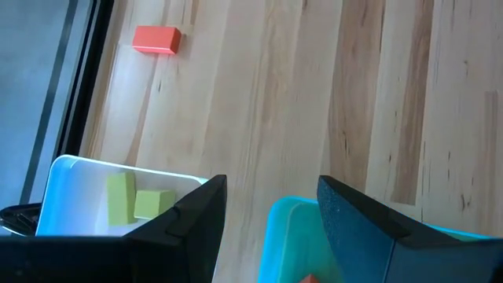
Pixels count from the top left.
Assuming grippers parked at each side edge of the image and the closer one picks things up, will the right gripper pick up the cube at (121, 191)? No
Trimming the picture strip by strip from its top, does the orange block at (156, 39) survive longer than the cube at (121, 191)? No
